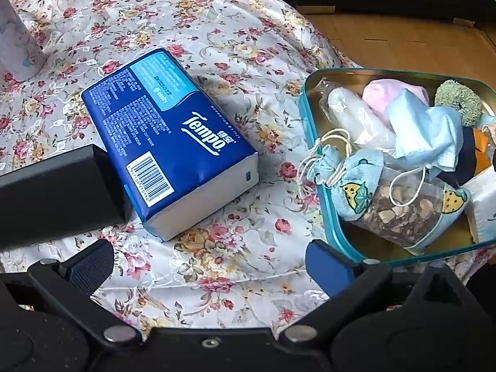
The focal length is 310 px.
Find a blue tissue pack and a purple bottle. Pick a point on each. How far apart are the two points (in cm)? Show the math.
Blue tissue pack: pixel (168, 138), depth ≈ 21.7 cm
Purple bottle: pixel (3, 26), depth ≈ 30.3 cm
Offset across the image ≈ 29.5 cm
Depth offset = 30.3 − 21.7 = 8.6 cm
Distance = √(offset across the image² + depth offset²) = √(29.5² + 8.6²) = 30.7 cm
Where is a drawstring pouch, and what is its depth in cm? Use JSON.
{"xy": [386, 200], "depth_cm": 18.1}
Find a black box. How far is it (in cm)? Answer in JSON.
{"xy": [44, 197], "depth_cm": 22.6}
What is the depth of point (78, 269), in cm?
9.6
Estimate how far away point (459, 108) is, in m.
0.245
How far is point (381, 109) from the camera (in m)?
0.224
